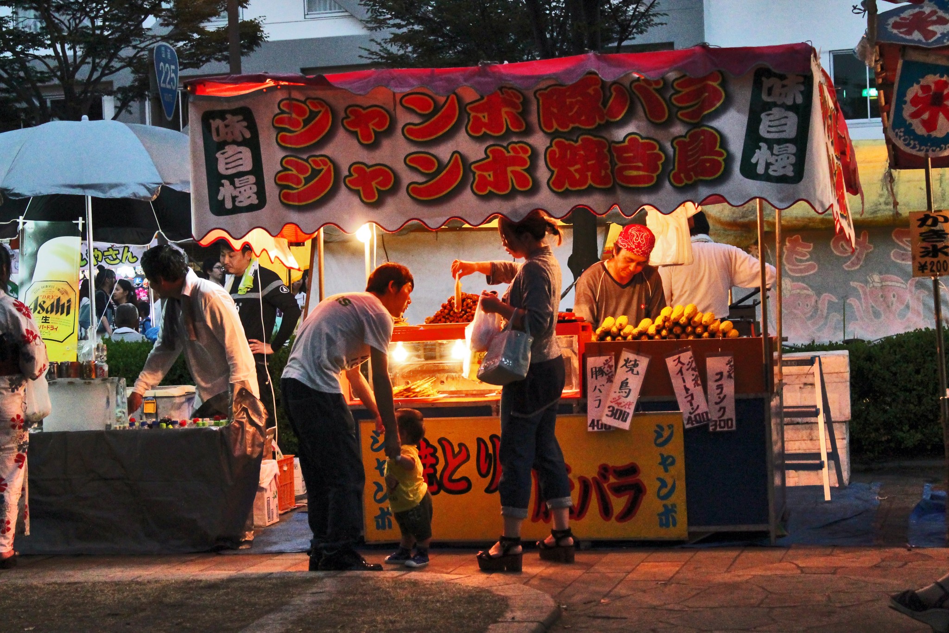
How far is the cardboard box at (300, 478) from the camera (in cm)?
907.8
